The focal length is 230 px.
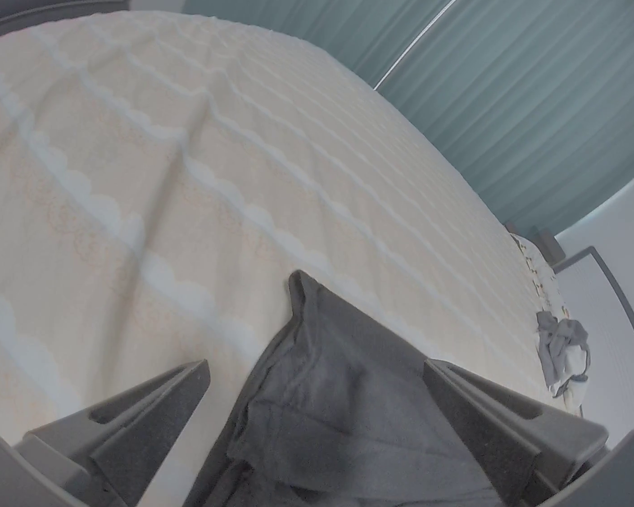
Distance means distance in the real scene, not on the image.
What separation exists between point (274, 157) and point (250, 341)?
165 mm

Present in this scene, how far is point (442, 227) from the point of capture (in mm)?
384

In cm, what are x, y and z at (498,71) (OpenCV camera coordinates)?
(103.3, -103.0, 89.4)

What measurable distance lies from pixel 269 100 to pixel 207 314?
0.281 meters

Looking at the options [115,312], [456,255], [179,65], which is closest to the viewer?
[115,312]

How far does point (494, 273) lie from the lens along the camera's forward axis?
0.478 meters

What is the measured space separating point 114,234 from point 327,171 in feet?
0.685

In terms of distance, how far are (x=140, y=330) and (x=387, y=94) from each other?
63.14 inches

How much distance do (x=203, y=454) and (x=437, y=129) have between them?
1.661 m

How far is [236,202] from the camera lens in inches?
6.22

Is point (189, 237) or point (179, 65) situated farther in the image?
point (179, 65)

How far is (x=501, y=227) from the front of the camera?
1.064m

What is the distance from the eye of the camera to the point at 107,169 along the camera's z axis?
10.7 centimetres

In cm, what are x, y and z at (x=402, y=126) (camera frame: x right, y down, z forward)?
(32.2, -47.6, 78.0)

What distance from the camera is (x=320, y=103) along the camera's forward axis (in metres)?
0.373

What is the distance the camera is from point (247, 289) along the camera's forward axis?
132 millimetres

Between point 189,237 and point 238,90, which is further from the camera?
point 238,90

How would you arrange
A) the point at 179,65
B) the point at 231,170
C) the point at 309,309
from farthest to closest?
the point at 179,65 > the point at 231,170 > the point at 309,309

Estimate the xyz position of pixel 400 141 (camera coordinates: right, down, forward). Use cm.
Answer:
(22.5, -30.1, 57.3)

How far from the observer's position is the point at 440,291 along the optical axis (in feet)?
0.864

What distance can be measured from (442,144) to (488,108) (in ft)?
1.212

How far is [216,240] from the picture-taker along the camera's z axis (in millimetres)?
136

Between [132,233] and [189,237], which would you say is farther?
[189,237]
